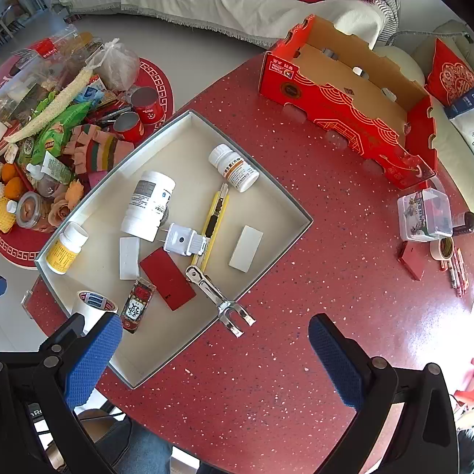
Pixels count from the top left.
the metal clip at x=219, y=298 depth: 21.5 cm
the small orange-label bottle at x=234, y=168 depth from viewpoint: 23.9 cm
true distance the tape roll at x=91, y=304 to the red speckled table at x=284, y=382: 26.0 cm
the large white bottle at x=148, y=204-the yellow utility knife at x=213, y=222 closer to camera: the large white bottle
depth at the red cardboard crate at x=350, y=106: 20.7 cm
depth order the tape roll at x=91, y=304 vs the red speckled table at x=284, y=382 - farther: the red speckled table
